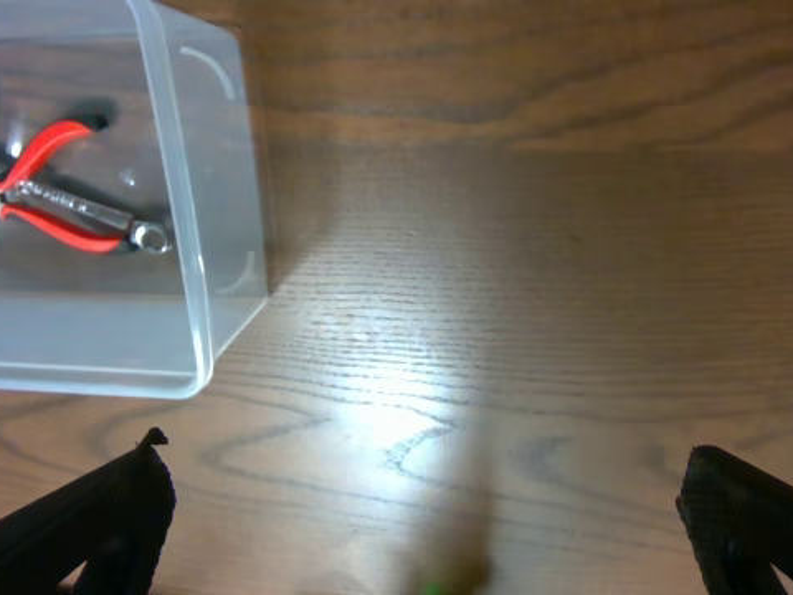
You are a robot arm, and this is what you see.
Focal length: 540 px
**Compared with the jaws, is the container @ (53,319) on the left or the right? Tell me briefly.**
From what I can see, left.

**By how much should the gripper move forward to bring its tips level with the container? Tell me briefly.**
It's 24cm.

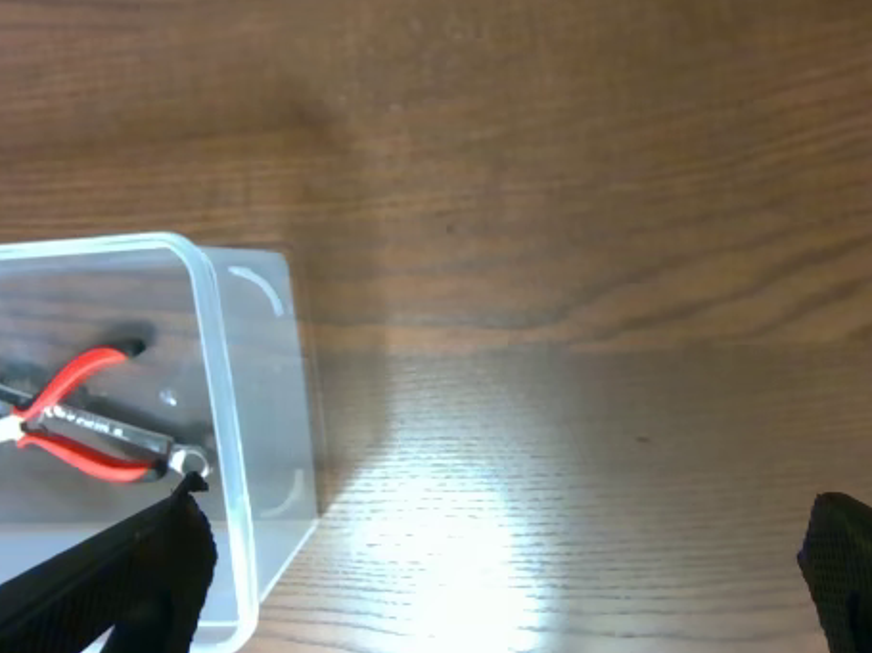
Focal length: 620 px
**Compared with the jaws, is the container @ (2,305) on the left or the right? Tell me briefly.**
From what I can see, left.

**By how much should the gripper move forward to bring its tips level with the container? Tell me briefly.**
It's 26cm.

